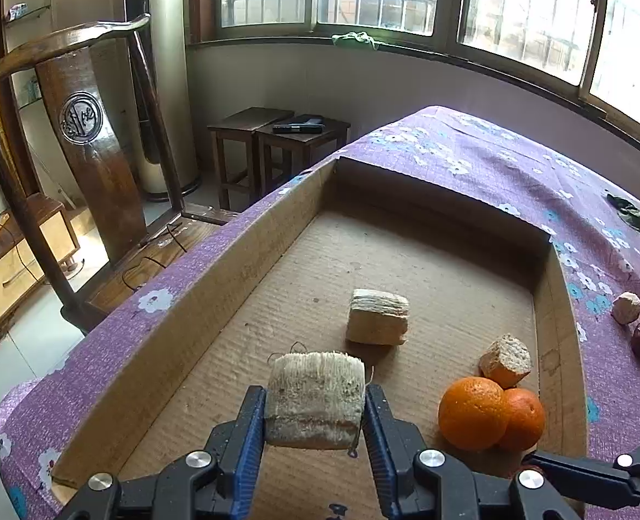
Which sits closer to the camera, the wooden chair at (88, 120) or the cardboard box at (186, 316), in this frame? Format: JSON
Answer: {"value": "cardboard box"}
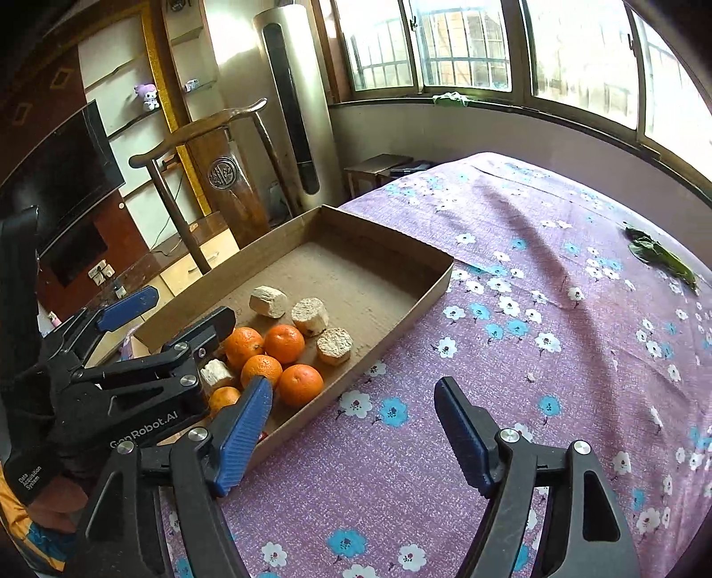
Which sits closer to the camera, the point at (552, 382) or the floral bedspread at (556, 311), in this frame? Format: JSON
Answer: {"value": "point at (552, 382)"}
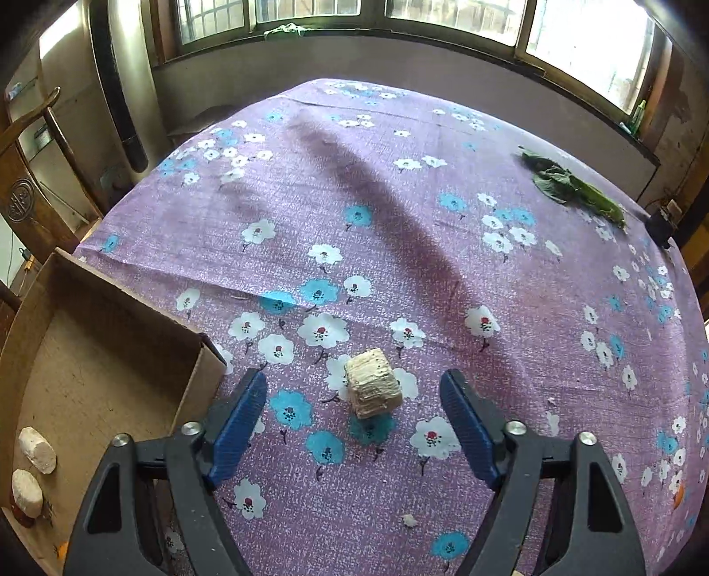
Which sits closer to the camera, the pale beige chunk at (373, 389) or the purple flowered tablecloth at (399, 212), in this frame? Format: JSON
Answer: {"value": "pale beige chunk"}
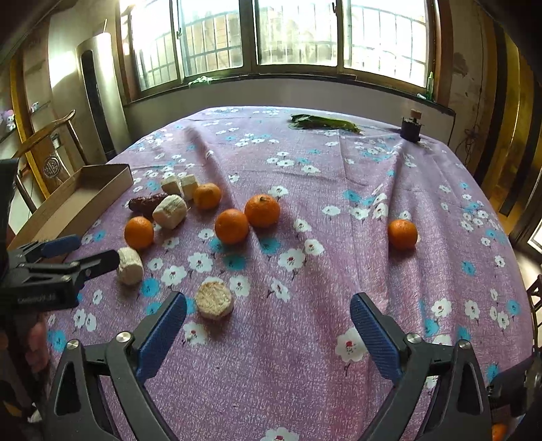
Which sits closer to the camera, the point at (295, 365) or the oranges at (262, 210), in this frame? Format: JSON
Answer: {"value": "point at (295, 365)"}
